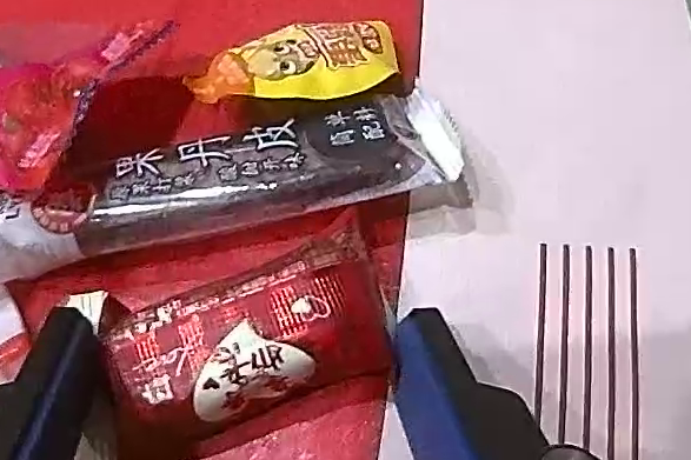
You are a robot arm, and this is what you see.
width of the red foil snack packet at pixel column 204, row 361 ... 0.9 inches
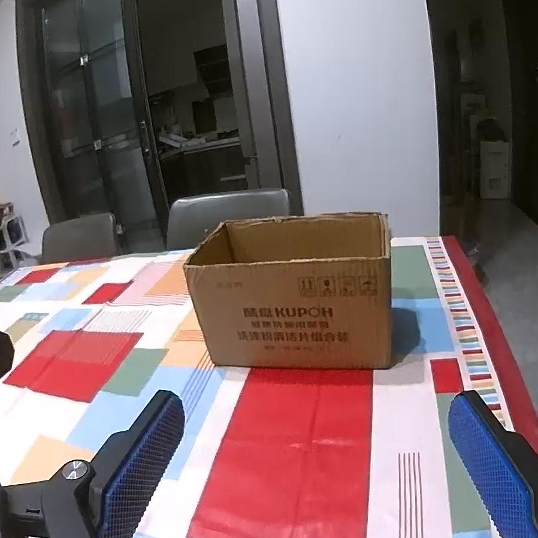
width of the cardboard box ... 9.0 inches
